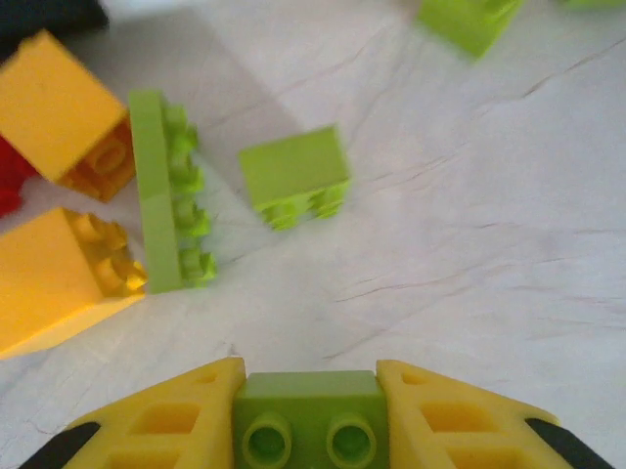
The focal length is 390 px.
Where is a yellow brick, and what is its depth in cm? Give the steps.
Position in the image: (62, 119)
Endpoints: (28, 160), (101, 85)
Span in the image = sqrt((101 - 28)^2 + (160 - 85)^2) = 105 px
True span: about 3.2 cm
Distance from the camera = focal length * true span / span in the image = 390 * 3.2 / 105 = 11.9 cm
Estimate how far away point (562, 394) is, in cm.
13.9
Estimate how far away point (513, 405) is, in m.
0.067
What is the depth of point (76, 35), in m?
0.130
